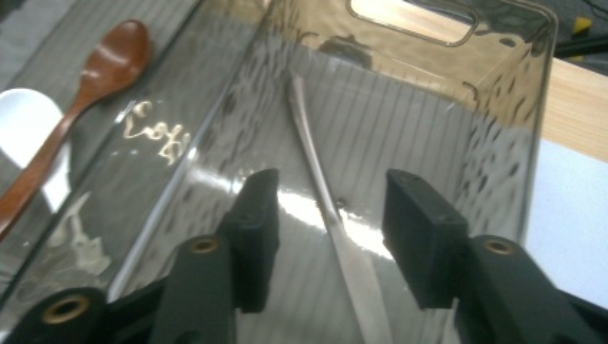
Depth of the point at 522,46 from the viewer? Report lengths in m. Estimated at 0.191 m.
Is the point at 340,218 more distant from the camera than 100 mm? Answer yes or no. Yes
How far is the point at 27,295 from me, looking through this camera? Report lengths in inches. Maybe 5.4 in.
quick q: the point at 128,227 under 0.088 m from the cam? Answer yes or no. No
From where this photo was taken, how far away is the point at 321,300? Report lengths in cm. The point at 321,300 sits about 19.8 cm away.
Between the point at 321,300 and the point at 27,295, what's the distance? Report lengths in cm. Just about 14.9 cm.
